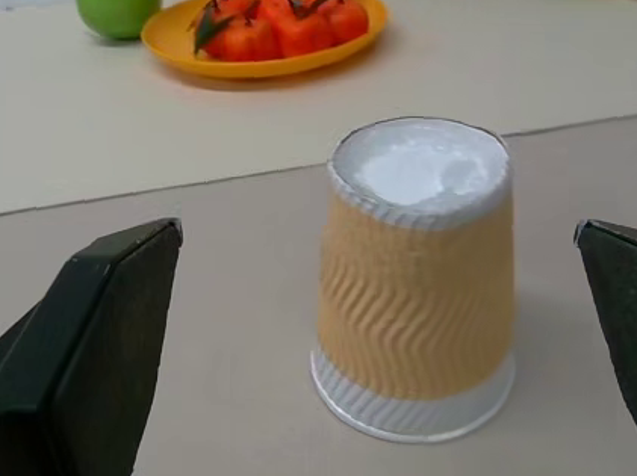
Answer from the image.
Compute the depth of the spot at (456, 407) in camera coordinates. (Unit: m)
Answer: 0.183 m
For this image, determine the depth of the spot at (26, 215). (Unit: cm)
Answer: 30.7 cm
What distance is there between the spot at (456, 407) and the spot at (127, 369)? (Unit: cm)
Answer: 12.9 cm
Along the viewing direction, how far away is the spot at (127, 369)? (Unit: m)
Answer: 0.078 m
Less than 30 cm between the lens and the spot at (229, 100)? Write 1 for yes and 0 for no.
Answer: 0
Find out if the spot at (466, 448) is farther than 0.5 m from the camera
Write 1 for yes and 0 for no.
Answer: 0
